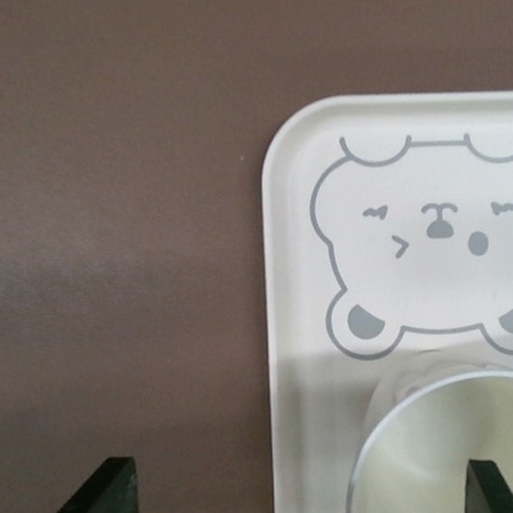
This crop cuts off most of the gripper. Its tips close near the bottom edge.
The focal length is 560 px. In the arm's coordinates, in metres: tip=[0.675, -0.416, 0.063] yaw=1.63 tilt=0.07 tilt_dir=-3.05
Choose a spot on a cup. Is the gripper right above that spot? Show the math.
Cup: pixel (441, 412)
Spot straight below the gripper: (311, 426)
Error right in the image: about 0.053 m
Error up in the image: about 0.006 m
Image right, in the arm's axes = (cos(yaw), sin(yaw)) = (cos(1.63), sin(1.63)) = (-0.059, 0.998)
Image up, in the arm's axes = (-sin(yaw), cos(yaw)) = (-0.998, -0.059)
Move = error right * image right + error up * image up = 0.053 * (-0.059, 0.998) + 0.006 * (-0.998, -0.059) = (-0.009, 0.053) m
Target = tip + move = (0.675, -0.416) + (-0.009, 0.053) = (0.666, -0.363) m
Distance to move = sqrt((-0.009)^2 + 0.053^2) = 0.054 m
Lined up (within 0.02 m)? 0.054 >= 0.02, so no
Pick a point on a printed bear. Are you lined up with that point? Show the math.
Printed bear: pixel (438, 228)
Spot straight below the gripper: (311, 426)
Error right in the image: about 0.054 m
Error up in the image: about 0.081 m
Image right, in the arm's axes = (cos(yaw), sin(yaw)) = (cos(1.63), sin(1.63)) = (-0.059, 0.998)
Image up, in the arm's axes = (-sin(yaw), cos(yaw)) = (-0.998, -0.059)
Move = error right * image right + error up * image up = 0.054 * (-0.059, 0.998) + 0.081 * (-0.998, -0.059) = (-0.084, 0.049) m
Target = tip + move = (0.675, -0.416) + (-0.084, 0.049) = (0.591, -0.367) m
Distance to move = sqrt((-0.084)^2 + 0.049^2) = 0.097 m
Lined up (within 0.02 m)? 0.097 >= 0.02, so no
